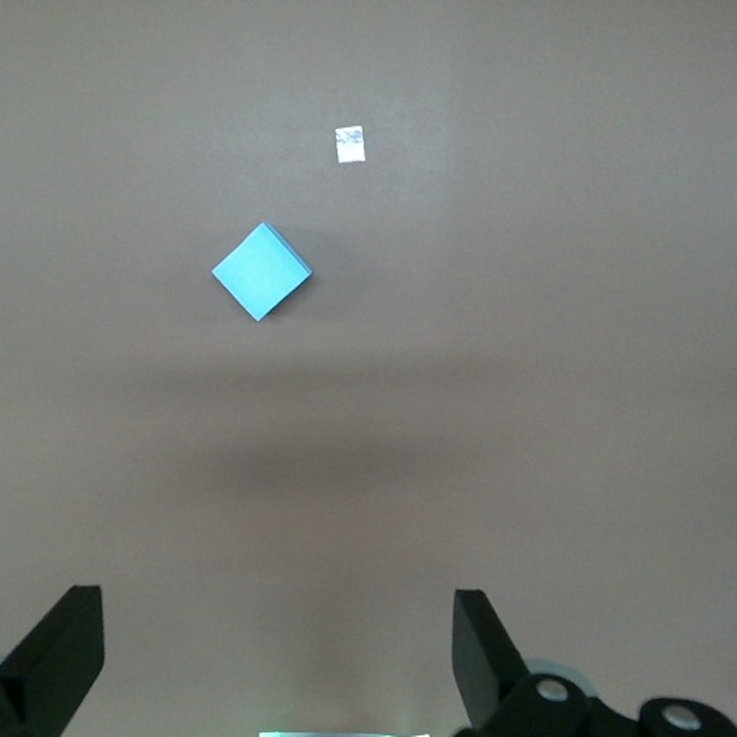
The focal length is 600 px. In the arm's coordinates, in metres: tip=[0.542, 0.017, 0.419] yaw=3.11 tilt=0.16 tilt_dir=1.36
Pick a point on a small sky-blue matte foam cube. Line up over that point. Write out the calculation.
Small sky-blue matte foam cube: pixel (263, 269)
Going straight down, the gripper lands at: (319, 330)
Gap right in the picture ≈ -0.046 m
Gap up in the picture ≈ 0.064 m
Picture right, in the arm's axes = (cos(yaw), sin(yaw)) = (cos(3.11), sin(3.11)) = (-1.000, 0.032)
Picture up, in the arm's axes = (-sin(yaw), cos(yaw)) = (-0.032, -1.000)
Move = gap right × picture right + gap up × picture up = -0.046 × (-1.000, 0.032) + 0.064 × (-0.032, -1.000) = (0.044, -0.065) m
New position = tip + move = (0.542, 0.017) + (0.044, -0.065) = (0.586, -0.048) m
Distance to move = √(0.044² + (-0.065)²) = 0.078 m
Already lined up (within 0.02 m)? 0.078 ≥ 0.02, so no
